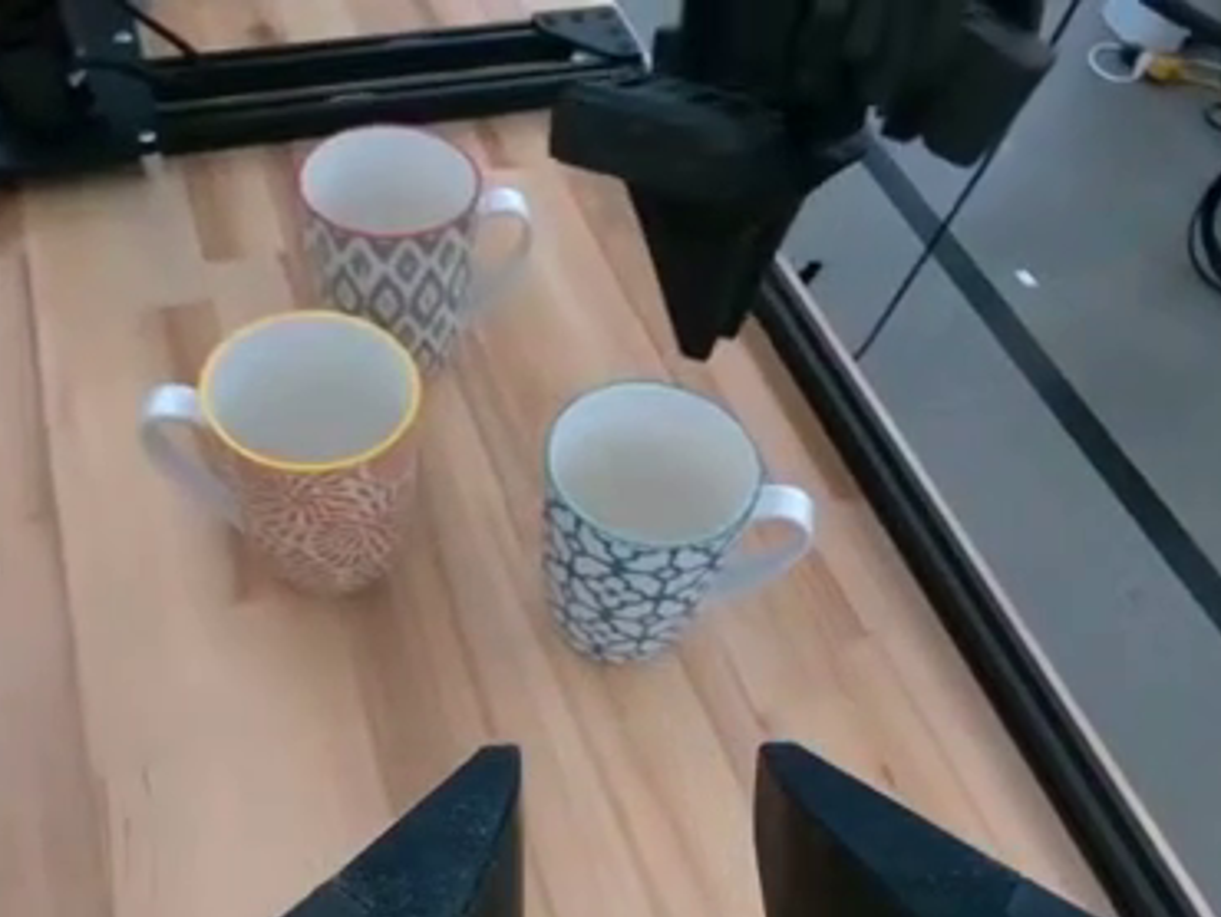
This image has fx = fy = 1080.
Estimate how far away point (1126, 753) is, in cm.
150.0
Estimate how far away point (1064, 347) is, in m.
1.968
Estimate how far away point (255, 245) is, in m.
0.623
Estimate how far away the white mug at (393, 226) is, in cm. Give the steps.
Actual span ≈ 10.6 cm
Endpoints: (304, 161), (489, 295)
Span in pixels = √((489 - 304)² + (295 - 161)²) = 228 px
Distance from the camera = focal length × actual span / span in pixels = 1080 × 10.6 / 228 = 50.2 cm
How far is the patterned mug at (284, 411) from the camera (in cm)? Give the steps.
Actual span ≈ 10.1 cm
Endpoints: (215, 349), (405, 518)
Span in pixels = √((405 - 215)² + (518 - 349)²) = 254 px
Distance from the camera = focal length × actual span / span in pixels = 1080 × 10.1 / 254 = 42.9 cm
